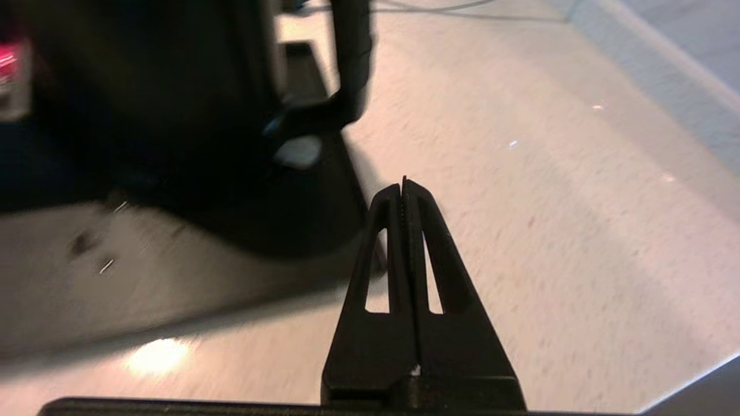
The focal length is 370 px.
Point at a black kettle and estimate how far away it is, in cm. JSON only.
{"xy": [168, 108], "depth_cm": 19.5}
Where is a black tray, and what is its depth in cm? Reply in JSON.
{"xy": [137, 269], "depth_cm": 21.6}
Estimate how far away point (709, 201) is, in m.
0.33
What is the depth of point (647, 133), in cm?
37.6
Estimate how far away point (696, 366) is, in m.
0.25
